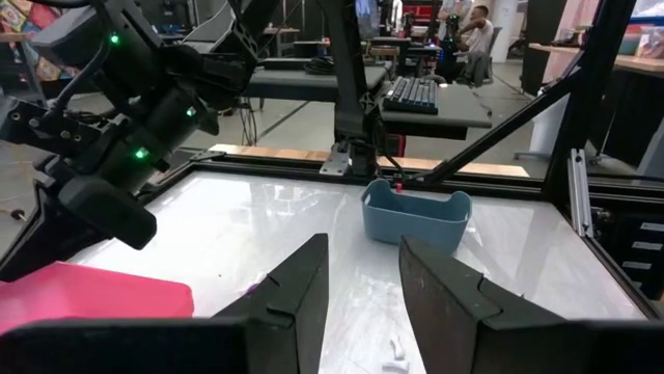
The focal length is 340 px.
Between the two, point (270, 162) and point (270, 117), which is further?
point (270, 117)

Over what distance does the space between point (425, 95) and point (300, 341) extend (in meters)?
1.078

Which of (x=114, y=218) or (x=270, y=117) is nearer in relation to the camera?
(x=114, y=218)

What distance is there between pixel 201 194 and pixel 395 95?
25.68 inches

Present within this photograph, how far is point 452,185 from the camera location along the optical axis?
642 millimetres

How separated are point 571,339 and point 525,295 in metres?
0.427

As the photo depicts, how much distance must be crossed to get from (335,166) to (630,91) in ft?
9.487

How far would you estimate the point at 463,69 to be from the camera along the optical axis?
381.7 cm

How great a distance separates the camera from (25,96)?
11.786ft

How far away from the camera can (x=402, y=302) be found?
1.277 ft

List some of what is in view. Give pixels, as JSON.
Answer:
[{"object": "grey-blue bin", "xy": [416, 216]}]

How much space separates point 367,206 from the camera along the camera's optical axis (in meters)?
0.474

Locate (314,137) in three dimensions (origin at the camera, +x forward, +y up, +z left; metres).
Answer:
(3.405, 0.529, 0.203)

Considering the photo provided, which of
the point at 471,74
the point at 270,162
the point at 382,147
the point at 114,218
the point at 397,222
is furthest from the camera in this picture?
the point at 471,74

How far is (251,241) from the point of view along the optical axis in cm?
49.6

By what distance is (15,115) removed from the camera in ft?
0.769

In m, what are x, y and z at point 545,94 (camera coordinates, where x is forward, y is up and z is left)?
(0.548, 0.158, -0.346)

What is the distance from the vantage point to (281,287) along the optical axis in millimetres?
69
